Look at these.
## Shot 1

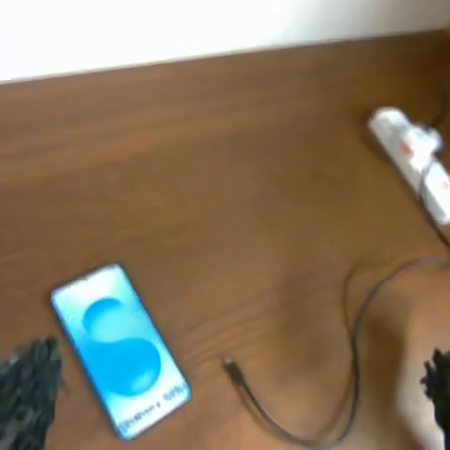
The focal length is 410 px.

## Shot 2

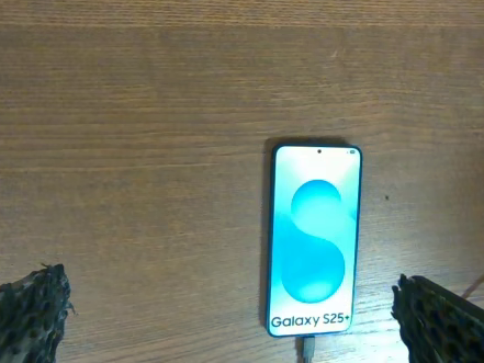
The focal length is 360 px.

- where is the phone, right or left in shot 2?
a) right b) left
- a
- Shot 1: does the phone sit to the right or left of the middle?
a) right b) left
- b
